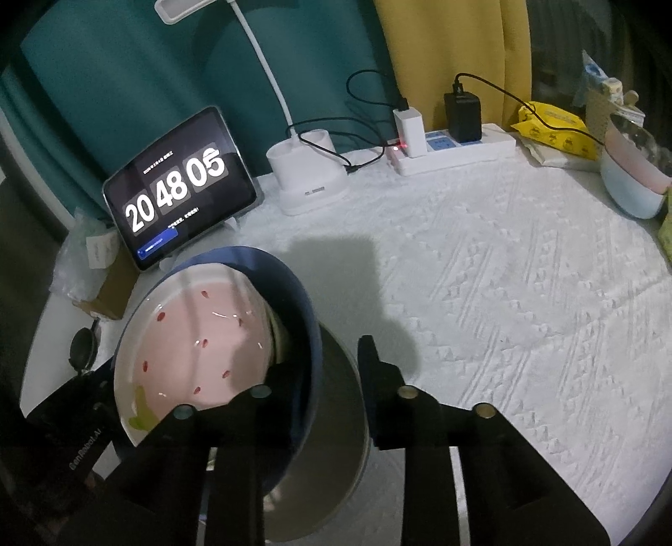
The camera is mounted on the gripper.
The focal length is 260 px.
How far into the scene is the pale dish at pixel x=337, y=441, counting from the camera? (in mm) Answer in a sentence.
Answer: The z-distance from the camera to the pale dish at pixel x=337, y=441 is 136 millimeters.
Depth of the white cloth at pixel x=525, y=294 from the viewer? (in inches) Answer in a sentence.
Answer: From the lens, the white cloth at pixel x=525, y=294 is about 7.1 inches away.
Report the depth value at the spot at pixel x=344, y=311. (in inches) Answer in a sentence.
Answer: From the viewpoint of this photo, the spot at pixel x=344, y=311 is 9.1 inches away.
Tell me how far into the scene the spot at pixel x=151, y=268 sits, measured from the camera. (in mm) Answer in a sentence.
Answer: From the viewpoint of this photo, the spot at pixel x=151, y=268 is 379 millimeters away.
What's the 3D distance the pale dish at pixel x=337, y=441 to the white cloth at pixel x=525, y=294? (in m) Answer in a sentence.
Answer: Measured in 3D, the distance from the pale dish at pixel x=337, y=441 to the white cloth at pixel x=525, y=294 is 0.191 meters.
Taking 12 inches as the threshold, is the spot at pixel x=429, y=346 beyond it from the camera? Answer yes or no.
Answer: no
